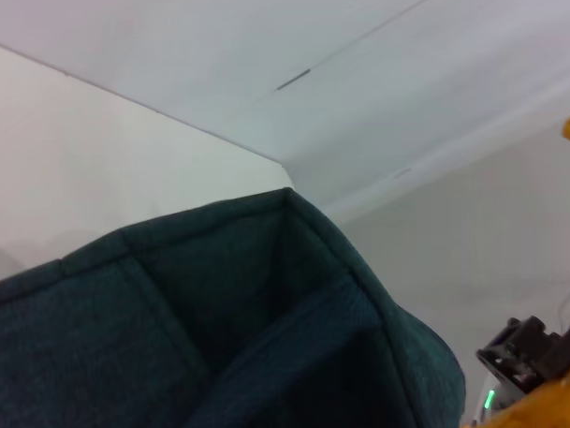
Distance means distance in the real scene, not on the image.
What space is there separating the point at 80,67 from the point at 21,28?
7.1 cm

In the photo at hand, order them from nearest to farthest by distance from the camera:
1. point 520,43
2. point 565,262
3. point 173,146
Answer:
point 173,146 < point 520,43 < point 565,262

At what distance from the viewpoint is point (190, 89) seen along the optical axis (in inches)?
22.03

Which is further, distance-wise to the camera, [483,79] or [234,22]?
[483,79]

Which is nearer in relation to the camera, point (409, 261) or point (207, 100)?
point (207, 100)

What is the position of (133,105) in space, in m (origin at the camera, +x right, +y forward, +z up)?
(-0.145, 0.545, 0.104)

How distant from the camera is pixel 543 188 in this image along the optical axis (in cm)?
133.8

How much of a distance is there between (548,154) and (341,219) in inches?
19.53

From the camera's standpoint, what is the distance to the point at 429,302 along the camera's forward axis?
4.669 feet

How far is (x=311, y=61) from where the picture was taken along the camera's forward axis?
59.1 centimetres

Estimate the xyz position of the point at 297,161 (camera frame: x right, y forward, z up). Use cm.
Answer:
(1.9, 90.1, 8.3)

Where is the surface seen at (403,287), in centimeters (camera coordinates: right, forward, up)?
(29.8, 143.8, -18.6)

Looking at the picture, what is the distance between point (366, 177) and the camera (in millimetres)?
1144

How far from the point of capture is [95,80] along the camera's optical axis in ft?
1.60

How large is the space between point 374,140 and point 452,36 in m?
0.29

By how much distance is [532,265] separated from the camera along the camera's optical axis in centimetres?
135.9

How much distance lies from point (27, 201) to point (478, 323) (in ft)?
4.10

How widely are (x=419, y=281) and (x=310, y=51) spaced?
3.175 ft

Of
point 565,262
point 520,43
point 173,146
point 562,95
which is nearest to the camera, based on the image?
point 173,146

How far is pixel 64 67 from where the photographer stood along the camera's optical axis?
0.46 meters

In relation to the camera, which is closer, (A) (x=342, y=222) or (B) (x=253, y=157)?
(B) (x=253, y=157)

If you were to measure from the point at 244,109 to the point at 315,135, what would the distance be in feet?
0.63

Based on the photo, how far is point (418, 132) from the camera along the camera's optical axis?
0.97 metres
